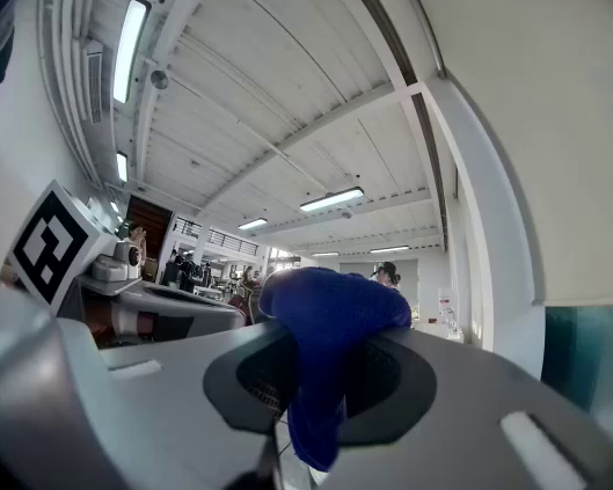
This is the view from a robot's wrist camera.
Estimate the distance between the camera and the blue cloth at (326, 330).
About 0.08 m
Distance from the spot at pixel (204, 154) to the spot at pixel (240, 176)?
About 0.67 m
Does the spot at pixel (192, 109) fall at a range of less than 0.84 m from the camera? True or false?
False
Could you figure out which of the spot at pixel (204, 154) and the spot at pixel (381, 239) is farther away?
The spot at pixel (381, 239)
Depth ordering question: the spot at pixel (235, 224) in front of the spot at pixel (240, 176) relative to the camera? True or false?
False
